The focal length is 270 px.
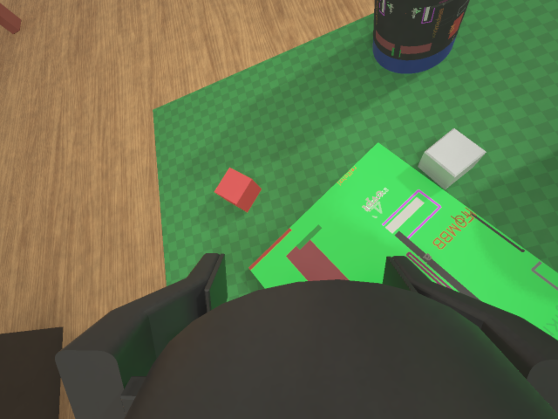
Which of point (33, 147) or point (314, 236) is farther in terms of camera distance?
point (33, 147)

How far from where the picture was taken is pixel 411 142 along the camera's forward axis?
0.219m

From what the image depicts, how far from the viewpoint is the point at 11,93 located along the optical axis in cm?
186.2

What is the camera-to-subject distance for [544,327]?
158 mm

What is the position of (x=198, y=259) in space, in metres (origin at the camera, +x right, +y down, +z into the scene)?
(-0.072, 0.045, 0.243)

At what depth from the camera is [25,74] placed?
74.04 inches

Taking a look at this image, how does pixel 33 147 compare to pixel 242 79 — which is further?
pixel 33 147

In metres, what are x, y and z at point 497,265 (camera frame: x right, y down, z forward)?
(0.137, 0.035, 0.172)

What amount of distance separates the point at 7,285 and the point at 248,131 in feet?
5.855

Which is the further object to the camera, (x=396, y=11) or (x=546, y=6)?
(x=546, y=6)

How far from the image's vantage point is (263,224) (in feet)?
0.770

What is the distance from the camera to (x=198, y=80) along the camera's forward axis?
1.392 meters

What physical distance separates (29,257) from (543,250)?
1.881 metres

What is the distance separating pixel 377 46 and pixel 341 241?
6.66 inches

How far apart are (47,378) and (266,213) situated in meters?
1.409

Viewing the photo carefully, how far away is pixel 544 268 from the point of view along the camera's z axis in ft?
0.542

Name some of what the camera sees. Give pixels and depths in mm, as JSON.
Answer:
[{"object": "block", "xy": [238, 189], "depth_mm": 223}, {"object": "book", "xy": [415, 229], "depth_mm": 191}]

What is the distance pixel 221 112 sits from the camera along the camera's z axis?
0.284 m
